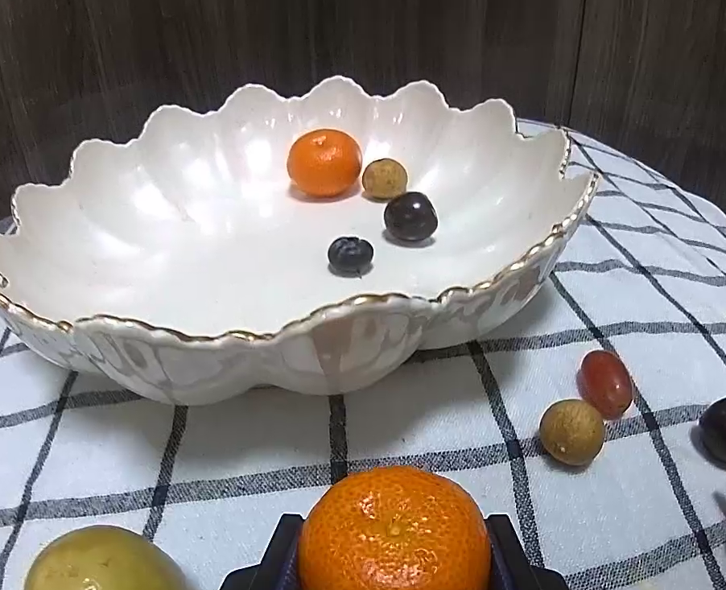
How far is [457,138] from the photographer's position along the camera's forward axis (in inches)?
11.74

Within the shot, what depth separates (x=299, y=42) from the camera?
66.0 cm

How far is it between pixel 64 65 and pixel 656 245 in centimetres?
55.5

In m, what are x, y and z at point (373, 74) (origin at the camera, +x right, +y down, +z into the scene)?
(0.010, -0.314, 0.651)

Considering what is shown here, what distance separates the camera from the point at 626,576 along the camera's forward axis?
4.51 inches

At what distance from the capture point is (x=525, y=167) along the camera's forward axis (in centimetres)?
24.6

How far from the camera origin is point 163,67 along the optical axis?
0.513 meters

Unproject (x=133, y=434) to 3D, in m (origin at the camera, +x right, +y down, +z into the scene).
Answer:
(-0.090, 0.050, 0.172)

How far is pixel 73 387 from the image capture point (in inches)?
7.60

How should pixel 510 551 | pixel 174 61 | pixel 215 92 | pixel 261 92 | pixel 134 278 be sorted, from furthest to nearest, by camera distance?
pixel 215 92
pixel 174 61
pixel 261 92
pixel 134 278
pixel 510 551

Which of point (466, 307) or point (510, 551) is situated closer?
point (510, 551)

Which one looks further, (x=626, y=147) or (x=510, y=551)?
(x=626, y=147)

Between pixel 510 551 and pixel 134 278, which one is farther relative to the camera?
pixel 134 278

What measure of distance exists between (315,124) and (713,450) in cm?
30.5

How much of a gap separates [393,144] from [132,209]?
0.563 feet

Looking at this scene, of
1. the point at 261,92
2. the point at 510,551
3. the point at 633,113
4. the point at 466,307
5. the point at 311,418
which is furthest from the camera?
the point at 633,113

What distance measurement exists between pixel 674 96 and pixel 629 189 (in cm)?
19.6

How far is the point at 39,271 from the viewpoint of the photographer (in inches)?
7.84

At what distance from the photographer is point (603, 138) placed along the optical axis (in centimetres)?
49.8

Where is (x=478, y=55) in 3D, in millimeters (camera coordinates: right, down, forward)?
(132, -298, 542)

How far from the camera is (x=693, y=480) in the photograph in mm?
140

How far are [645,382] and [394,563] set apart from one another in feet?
0.488

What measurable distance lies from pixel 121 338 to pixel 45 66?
1.543ft
